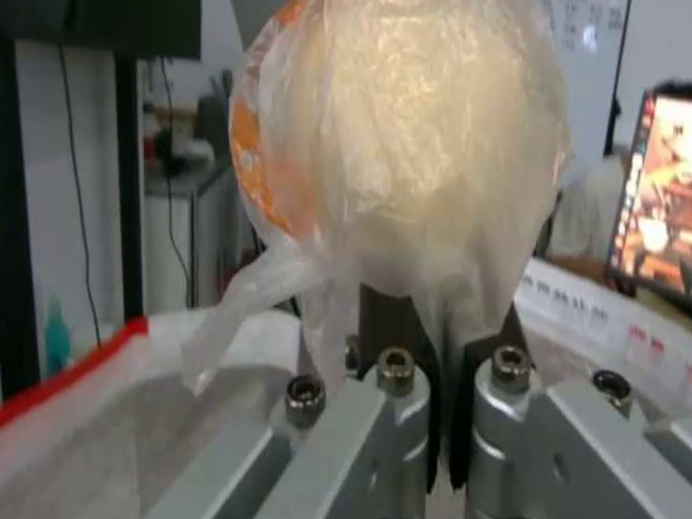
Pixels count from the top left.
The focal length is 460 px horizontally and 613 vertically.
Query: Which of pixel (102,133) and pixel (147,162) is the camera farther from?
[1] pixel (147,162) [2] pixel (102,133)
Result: [1]
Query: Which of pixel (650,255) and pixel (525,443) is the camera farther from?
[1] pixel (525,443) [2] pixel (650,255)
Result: [2]
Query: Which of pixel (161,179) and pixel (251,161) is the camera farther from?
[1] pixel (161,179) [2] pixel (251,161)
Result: [1]
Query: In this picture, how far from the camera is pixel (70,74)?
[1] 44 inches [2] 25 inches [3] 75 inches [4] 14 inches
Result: [1]
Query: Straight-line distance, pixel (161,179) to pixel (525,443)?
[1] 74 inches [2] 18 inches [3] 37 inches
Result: [1]
